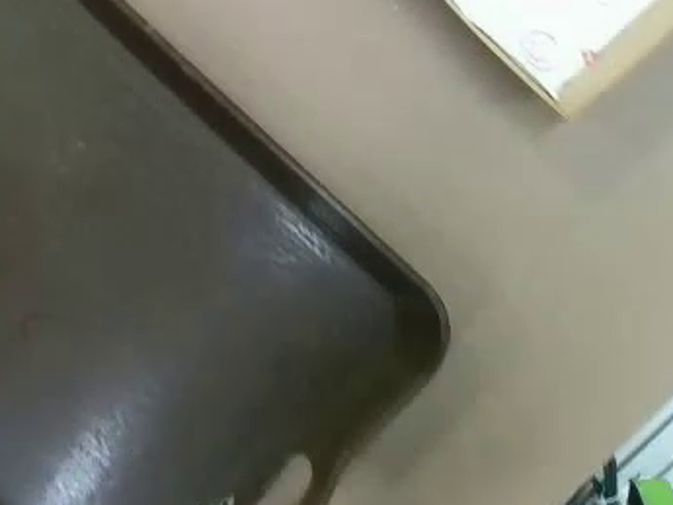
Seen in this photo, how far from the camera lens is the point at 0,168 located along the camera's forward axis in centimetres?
32.4

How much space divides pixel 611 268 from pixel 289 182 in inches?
5.92

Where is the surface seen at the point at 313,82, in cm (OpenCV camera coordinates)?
(-1.1, -7.5, 30.6)

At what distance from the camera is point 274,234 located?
0.315 m

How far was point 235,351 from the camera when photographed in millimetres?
325

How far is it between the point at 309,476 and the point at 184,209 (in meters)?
0.137

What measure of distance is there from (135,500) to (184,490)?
3.0 cm

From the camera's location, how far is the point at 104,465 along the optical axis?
345 millimetres

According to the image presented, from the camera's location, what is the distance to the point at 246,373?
0.326 metres

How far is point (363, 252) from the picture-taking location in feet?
1.004

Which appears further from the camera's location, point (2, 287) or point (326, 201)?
point (2, 287)

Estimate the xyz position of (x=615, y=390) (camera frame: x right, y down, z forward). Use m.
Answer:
(0.132, 0.066, 0.314)

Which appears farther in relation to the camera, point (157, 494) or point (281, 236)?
point (157, 494)

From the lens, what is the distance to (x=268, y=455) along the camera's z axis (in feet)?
1.092

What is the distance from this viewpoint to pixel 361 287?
0.314m

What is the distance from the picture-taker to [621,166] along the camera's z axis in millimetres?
298

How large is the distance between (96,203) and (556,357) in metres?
0.227

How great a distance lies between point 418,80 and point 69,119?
6.42 inches

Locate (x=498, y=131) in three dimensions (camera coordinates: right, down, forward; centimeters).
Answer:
(7.0, -5.4, 30.1)

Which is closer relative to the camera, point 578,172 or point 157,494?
point 578,172

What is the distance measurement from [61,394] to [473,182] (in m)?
0.229
